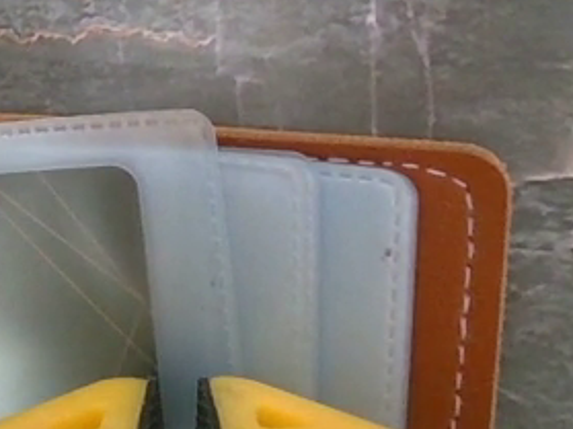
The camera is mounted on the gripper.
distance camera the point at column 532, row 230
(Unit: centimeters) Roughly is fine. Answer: I'd estimate 9 cm.
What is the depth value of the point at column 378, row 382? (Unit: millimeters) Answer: Close to 90 mm.
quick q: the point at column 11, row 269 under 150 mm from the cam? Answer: yes
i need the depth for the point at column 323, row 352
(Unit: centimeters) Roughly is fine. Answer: It's roughly 9 cm from the lens.
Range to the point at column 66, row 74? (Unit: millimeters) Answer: Around 95 mm.
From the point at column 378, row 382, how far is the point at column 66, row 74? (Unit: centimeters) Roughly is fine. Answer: They're about 5 cm apart.
